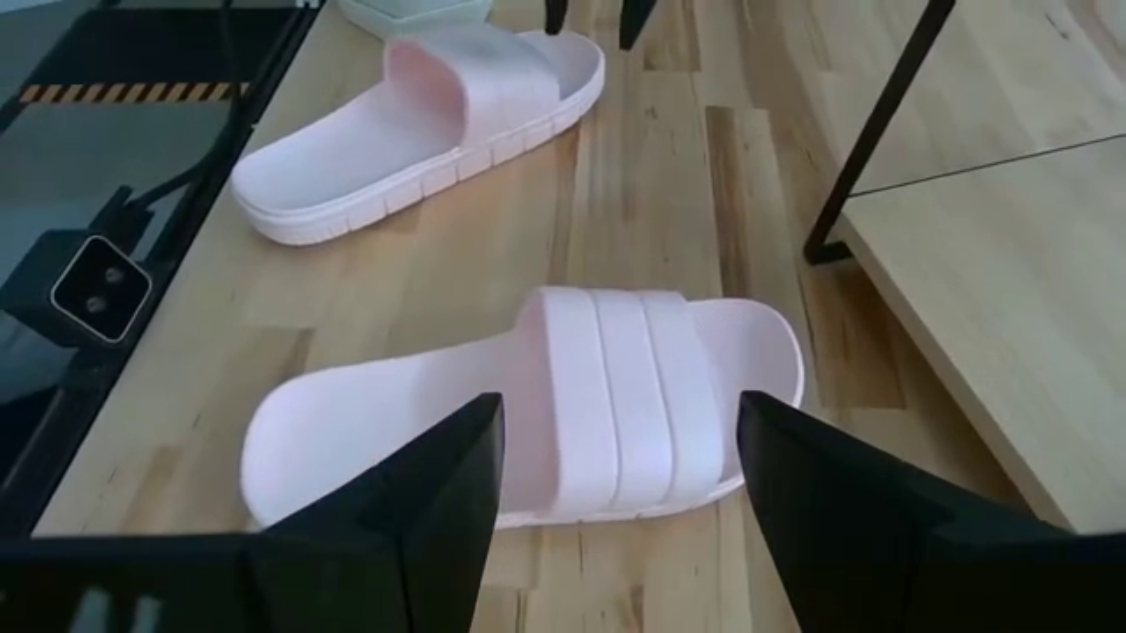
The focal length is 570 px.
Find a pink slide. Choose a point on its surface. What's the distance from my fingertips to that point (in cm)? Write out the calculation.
Where the fingertips would meet: at (629, 415), depth ~ 10.9 cm
Pink slide: at (486, 88), depth ~ 33.3 cm
Forward = object depth - fingertip depth = 33.3 - 10.9 = 22.4 cm
Right of the fingertips ~ -6.2 cm
Down from the fingertips ~ -15.3 cm
Distance = sqrt(forward**2 + right**2 + down**2) = sqrt(22.4**2 + (-6.2)**2 + (-15.3)**2) = 27.8 cm
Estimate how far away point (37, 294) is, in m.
0.260
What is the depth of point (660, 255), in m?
0.338
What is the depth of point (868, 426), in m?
0.278
